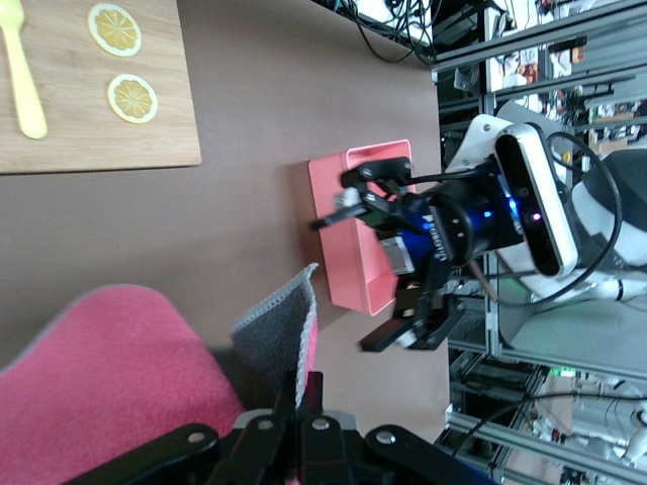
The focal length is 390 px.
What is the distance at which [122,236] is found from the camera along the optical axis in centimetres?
48.7

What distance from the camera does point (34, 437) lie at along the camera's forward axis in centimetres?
16.5

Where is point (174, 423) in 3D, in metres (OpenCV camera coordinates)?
(-0.065, 0.075, 0.165)

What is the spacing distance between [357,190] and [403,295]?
0.10 metres

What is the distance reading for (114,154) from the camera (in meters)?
0.46

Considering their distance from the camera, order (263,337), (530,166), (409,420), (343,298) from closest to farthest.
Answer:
(263,337) → (530,166) → (343,298) → (409,420)

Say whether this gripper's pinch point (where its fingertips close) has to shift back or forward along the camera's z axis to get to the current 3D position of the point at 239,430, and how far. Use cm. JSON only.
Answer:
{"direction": "back", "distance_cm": 4.4}

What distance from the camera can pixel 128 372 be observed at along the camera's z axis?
0.646ft

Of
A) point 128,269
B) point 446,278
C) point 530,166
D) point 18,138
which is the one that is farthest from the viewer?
point 128,269

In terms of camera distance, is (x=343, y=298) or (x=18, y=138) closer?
(x=18, y=138)

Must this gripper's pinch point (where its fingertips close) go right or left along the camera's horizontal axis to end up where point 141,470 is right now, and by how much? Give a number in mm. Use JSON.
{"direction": "left", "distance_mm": 35}

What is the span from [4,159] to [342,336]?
0.65 meters

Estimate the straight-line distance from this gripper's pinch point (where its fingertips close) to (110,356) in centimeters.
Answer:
11.7

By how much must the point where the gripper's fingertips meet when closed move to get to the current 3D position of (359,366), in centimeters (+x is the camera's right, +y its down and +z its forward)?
(8.6, 21.4, 74.1)

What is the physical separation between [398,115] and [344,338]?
1.932 feet

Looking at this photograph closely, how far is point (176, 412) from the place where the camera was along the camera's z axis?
0.17 metres

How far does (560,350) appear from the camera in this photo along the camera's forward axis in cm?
182.1

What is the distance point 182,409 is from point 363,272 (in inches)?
22.83

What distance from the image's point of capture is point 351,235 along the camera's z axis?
729 millimetres

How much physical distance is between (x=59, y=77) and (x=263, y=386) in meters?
0.43

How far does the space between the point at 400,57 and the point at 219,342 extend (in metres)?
0.85

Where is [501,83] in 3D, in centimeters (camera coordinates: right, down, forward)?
(77.2, -72.1, 171.3)

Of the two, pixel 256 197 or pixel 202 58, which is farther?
pixel 256 197

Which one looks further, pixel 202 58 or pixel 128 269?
pixel 202 58

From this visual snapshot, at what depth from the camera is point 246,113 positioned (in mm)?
632

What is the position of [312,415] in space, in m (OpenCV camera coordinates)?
(-0.004, 0.054, 0.125)

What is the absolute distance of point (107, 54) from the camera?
0.45m
